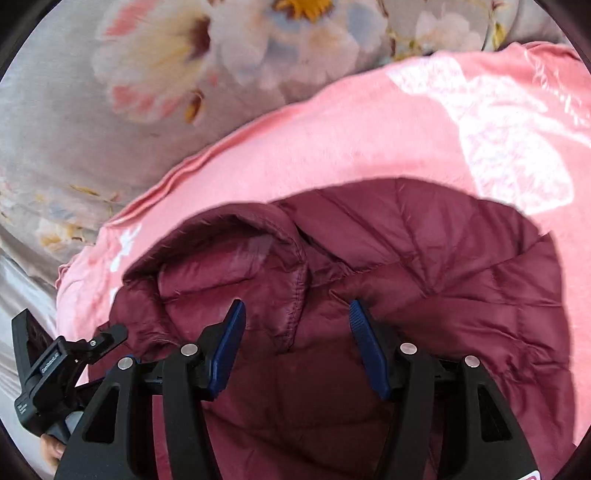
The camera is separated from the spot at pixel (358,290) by 116 mm.
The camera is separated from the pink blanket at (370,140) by 188 mm.
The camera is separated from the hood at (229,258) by 185 mm.
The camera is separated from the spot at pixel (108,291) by 336 mm.
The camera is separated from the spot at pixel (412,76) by 203 mm.
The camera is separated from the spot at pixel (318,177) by 191 mm.
